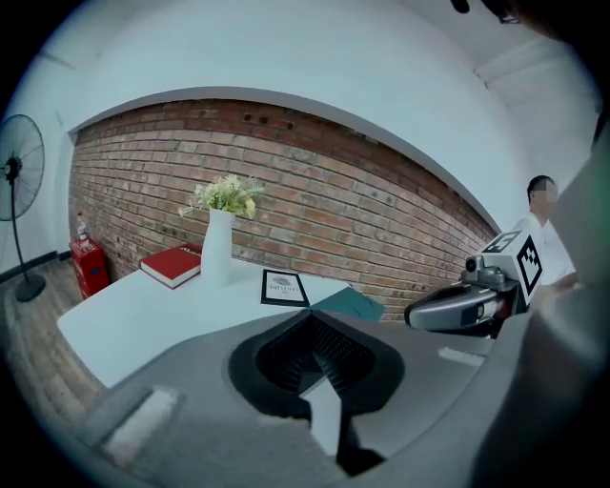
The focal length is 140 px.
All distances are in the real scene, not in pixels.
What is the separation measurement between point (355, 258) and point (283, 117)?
0.719 meters

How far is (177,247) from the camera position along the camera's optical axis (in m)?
0.460

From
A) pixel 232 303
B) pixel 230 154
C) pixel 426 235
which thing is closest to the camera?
pixel 232 303

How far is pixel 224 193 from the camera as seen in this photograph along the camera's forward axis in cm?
32.7

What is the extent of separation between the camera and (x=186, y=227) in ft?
1.868

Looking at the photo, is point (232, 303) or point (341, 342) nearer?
point (341, 342)

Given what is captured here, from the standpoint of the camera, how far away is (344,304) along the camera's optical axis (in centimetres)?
38.2

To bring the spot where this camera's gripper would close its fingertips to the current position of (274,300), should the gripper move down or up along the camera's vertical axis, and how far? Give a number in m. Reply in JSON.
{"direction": "down", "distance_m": 0.127}

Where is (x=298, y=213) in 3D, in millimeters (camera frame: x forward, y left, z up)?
(603, 30, 117)

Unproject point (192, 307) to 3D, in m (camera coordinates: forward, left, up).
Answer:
(0.287, 0.284, -0.167)

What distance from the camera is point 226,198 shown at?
0.340 metres

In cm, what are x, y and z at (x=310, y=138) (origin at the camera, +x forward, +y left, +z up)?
(53.6, -1.8, 43.1)

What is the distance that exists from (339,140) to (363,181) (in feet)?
0.686

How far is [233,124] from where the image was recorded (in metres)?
0.490

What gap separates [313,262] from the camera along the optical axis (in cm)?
65.6

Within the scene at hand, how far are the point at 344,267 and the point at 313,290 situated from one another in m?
0.213

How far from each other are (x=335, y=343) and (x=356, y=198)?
630 mm

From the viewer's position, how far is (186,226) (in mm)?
568

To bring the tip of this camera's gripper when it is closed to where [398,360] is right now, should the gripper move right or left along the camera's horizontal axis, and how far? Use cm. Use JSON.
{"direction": "right", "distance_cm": 2.8}

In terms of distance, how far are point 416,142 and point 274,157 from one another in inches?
23.35

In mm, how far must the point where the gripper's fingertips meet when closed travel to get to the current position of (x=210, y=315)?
322

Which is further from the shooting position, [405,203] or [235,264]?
[405,203]

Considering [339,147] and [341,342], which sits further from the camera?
[339,147]

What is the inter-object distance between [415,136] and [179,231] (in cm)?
113.3

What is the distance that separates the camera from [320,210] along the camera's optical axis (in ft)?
1.993

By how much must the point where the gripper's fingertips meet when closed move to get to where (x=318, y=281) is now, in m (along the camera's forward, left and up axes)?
(0.521, -0.050, -0.131)

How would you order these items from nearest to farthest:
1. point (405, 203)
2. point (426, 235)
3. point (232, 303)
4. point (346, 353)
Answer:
point (346, 353), point (232, 303), point (405, 203), point (426, 235)
